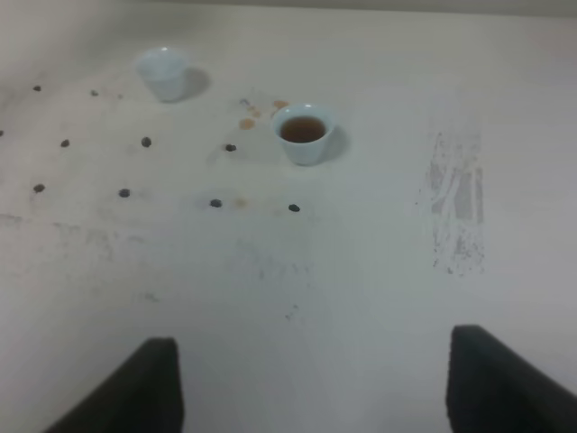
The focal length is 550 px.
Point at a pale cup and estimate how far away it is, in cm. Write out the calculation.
Location: (165, 71)
Endpoints: (149, 88), (183, 56)
Apparent size = sqrt((183 - 149)^2 + (88 - 56)^2) = 47 px
Actual size: about 5.3 cm
Depth = focal length * actual size / apparent size = 550 * 5.3 / 47 = 62.0 cm
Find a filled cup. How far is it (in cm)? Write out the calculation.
Location: (304, 132)
Endpoints: (303, 104), (303, 164)
Apparent size = 164 - 104 = 60 px
Actual size: about 5.7 cm
Depth = focal length * actual size / apparent size = 550 * 5.7 / 60 = 52.2 cm
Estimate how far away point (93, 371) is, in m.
0.401
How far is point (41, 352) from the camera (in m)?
0.414
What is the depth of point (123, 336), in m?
0.418
